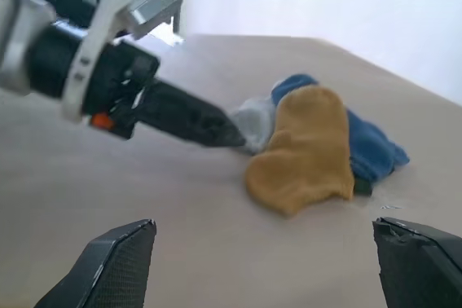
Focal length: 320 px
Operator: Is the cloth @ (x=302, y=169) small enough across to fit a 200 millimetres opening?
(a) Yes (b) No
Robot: a
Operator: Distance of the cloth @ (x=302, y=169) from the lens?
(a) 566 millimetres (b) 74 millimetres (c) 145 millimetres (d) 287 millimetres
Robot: d
